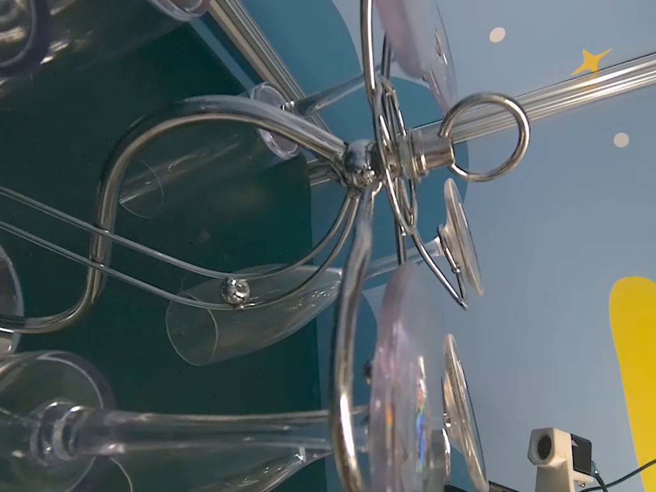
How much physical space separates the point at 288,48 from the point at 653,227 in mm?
638

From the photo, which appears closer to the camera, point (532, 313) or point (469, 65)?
point (532, 313)

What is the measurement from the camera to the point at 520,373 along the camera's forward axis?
66.3 cm

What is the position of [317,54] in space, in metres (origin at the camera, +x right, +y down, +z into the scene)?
(-0.008, -0.267, 0.719)

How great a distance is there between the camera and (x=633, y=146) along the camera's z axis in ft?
2.275

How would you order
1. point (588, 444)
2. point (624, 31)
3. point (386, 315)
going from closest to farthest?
point (386, 315) → point (588, 444) → point (624, 31)

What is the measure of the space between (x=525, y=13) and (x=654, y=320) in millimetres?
478

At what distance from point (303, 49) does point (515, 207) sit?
43.0 cm

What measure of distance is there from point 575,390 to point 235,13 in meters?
0.702

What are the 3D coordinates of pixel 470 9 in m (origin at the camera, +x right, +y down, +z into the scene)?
(0.211, -0.311, 0.640)

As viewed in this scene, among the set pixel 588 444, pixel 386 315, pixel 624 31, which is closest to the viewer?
pixel 386 315

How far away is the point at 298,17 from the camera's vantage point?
2.178 ft

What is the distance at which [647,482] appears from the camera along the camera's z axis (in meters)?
0.533

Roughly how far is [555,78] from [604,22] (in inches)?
4.34

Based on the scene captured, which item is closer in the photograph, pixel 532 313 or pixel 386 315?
pixel 386 315

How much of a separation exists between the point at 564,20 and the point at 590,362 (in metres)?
0.494

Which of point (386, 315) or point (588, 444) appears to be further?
point (588, 444)

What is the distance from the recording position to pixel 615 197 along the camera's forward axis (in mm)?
682

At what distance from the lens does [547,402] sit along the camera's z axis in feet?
2.068

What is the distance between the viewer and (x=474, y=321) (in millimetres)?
725

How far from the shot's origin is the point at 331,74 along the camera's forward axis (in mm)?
753

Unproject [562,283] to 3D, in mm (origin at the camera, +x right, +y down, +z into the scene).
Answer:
(400, 61, 677)

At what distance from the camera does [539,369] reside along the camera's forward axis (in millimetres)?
651
